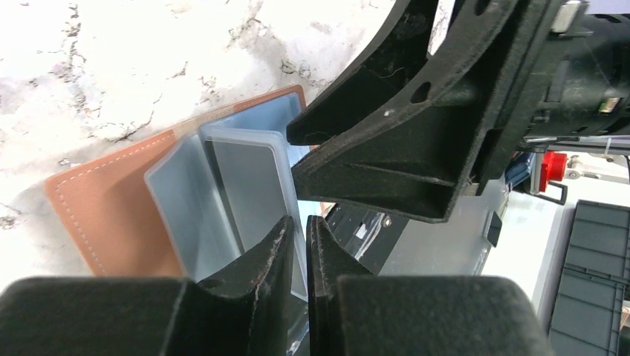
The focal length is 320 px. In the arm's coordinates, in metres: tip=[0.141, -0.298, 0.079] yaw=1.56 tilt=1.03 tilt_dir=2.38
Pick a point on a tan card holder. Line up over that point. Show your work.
Tan card holder: pixel (99, 196)
Spot straight below the gripper: (258, 209)
Error right in the picture ≈ -0.064 m
Error up in the picture ≈ 0.014 m
Picture right, in the arm's axes = (cos(yaw), sin(yaw)) = (cos(1.56), sin(1.56)) = (0.011, 1.000)
Picture up, in the arm's axes = (-sin(yaw), cos(yaw)) = (-1.000, 0.011)
Move = error right × picture right + error up × picture up = -0.064 × (0.011, 1.000) + 0.014 × (-1.000, 0.011) = (-0.015, -0.064) m
New position = tip + move = (0.141, -0.298) + (-0.015, -0.064) = (0.126, -0.362) m
Distance to move = √((-0.015)² + (-0.064)²) = 0.066 m
Lined up before the move (within 0.02 m)? 0.066 ≥ 0.02, so no
